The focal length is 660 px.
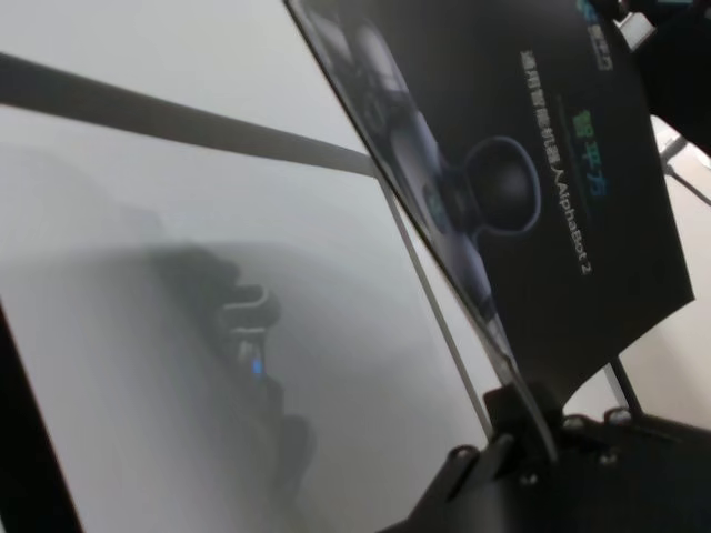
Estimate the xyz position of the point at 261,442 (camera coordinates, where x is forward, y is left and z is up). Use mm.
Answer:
(204, 31, -50)

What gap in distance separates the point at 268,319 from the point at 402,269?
163 millimetres

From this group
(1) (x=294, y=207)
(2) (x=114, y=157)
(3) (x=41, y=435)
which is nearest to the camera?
(3) (x=41, y=435)

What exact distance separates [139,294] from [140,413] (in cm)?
3.2

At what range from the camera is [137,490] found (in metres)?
0.154

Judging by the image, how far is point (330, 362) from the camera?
26.3cm

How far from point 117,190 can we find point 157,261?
0.86 inches

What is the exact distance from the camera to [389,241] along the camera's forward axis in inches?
14.94

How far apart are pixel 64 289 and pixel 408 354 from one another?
0.698 feet

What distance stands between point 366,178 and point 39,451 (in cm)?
26.6

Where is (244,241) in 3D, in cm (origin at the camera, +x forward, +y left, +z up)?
(23.5, 4.2, 1.3)

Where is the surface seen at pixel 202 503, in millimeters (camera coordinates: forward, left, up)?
(172, 41, -57)

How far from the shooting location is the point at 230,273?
22.0 cm

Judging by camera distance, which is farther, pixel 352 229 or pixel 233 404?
pixel 352 229

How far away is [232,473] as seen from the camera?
0.187m

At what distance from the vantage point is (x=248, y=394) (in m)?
0.206

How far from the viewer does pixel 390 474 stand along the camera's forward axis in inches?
10.93

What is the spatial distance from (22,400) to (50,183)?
0.055 m

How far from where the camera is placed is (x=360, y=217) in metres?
0.348

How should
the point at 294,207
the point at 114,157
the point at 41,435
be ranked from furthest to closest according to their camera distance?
the point at 294,207 → the point at 114,157 → the point at 41,435

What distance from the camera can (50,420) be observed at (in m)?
0.140

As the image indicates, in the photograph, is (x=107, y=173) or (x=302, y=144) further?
(x=302, y=144)

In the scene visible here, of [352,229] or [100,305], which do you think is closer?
[100,305]
